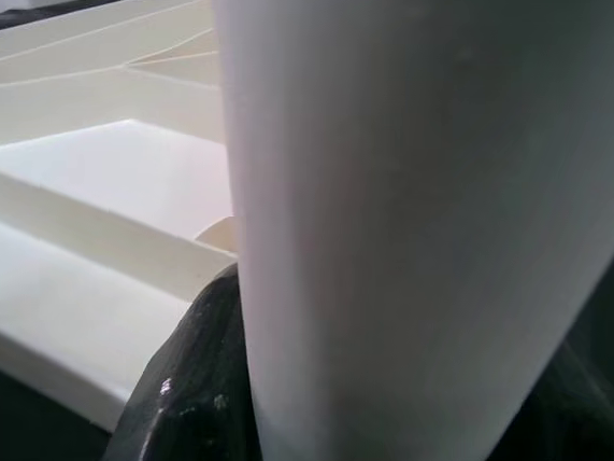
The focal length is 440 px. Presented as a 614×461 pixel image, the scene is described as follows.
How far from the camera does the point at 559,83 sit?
4.3 cm

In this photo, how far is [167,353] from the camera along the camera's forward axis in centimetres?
6.1

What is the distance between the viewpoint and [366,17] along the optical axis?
4.2cm

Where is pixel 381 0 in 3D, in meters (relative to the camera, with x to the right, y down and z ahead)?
(0.007, -0.022, 0.041)

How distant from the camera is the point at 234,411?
5.7 centimetres

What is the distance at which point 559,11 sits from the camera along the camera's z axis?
0.131ft

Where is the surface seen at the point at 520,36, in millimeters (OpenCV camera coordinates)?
(21, -19, 41)

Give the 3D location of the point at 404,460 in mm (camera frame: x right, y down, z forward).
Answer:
(13, 30, 55)

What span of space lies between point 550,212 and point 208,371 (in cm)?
4.7

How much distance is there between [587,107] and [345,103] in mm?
26

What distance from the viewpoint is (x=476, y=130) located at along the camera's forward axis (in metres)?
0.045

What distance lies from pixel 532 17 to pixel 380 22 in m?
0.014

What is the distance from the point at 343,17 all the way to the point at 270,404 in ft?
0.158

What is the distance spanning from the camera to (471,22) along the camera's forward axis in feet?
0.133

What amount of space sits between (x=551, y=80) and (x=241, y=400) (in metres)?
0.053

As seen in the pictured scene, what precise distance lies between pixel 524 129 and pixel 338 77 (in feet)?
0.067

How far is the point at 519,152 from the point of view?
46 mm

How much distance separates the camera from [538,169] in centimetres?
4.8
